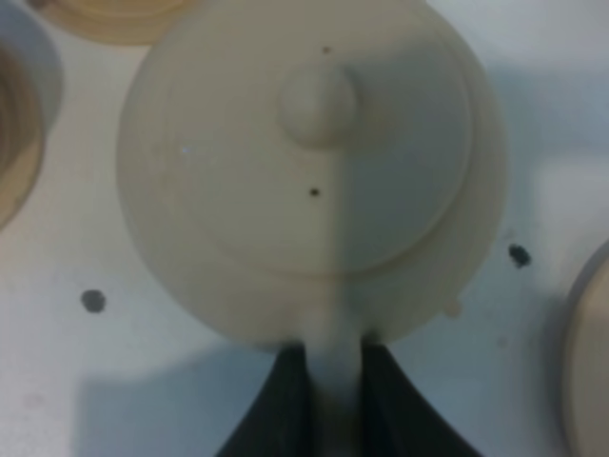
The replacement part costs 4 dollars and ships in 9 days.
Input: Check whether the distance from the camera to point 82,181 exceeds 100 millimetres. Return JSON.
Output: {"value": true}
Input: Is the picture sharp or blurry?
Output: Somewhat blurry
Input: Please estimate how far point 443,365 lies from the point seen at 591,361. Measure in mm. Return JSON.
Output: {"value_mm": 43}
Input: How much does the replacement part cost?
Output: The replacement part costs 4 dollars.
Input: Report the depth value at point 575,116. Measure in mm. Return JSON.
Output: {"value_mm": 191}
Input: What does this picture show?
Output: A pale round lid-like object with a knob in its middle sits on a light surface with dark spots, with parts of other round objects at the edges and a dark gripper at the bottom.
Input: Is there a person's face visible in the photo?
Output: No, there isn't.
